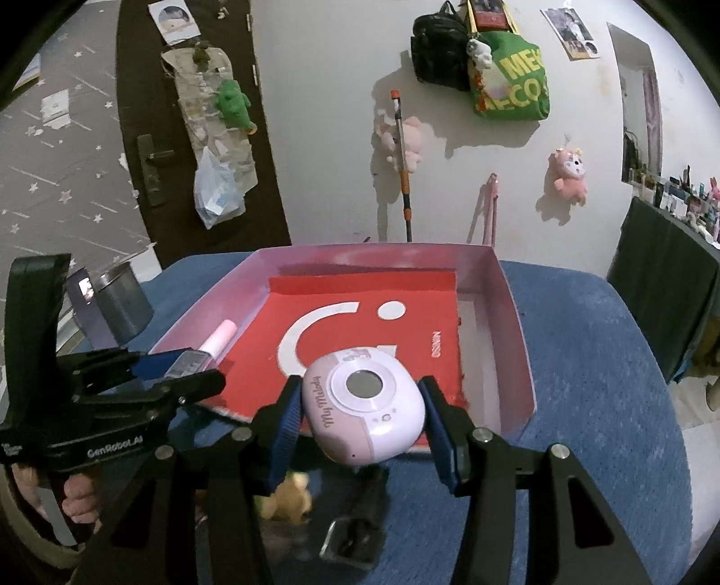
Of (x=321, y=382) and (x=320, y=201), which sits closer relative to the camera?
(x=321, y=382)

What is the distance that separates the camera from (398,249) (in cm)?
31.5

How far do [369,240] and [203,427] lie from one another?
1.285 m

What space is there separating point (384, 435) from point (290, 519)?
11.8cm

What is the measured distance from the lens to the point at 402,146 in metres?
0.943

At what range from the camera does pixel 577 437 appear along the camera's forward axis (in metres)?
0.156

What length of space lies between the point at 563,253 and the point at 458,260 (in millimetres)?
1197

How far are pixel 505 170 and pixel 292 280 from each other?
1.088 metres

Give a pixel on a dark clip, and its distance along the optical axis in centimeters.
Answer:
[355,531], 12.5 centimeters

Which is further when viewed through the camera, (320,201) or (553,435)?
(320,201)

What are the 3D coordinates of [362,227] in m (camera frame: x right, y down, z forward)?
(0.009, -0.434, 1.356)

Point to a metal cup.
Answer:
(121, 302)

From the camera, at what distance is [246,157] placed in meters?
1.003

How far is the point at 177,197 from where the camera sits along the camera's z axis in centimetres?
75.1

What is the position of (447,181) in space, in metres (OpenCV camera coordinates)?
(0.386, -0.580, 1.082)

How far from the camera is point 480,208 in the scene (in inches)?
43.46

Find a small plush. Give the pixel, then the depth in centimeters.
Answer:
(288, 495), 14.4 centimeters

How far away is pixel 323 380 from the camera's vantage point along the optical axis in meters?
0.103

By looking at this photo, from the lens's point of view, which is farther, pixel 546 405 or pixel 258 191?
pixel 258 191

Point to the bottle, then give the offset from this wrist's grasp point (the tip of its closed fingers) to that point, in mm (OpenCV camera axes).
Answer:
(216, 344), offset (-117, -11, 69)

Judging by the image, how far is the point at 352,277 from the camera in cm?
34.8
